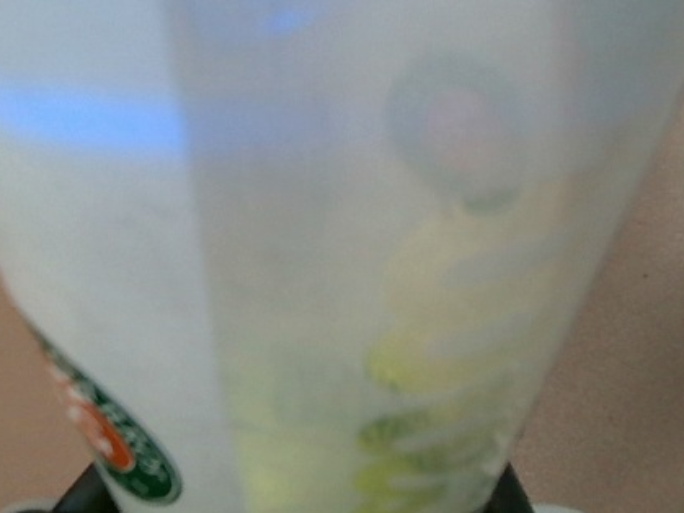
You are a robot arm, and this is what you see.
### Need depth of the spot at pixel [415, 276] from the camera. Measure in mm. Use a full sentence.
From where the picture was taken, the spot at pixel [415, 276] is about 70 mm away.

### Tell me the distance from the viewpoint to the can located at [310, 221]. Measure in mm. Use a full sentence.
The can located at [310, 221] has a depth from the camera of 64 mm.

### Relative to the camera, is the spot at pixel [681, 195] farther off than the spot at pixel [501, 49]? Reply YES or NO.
YES.

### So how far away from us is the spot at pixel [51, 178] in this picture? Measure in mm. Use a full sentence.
The spot at pixel [51, 178] lies at roughly 62 mm from the camera.

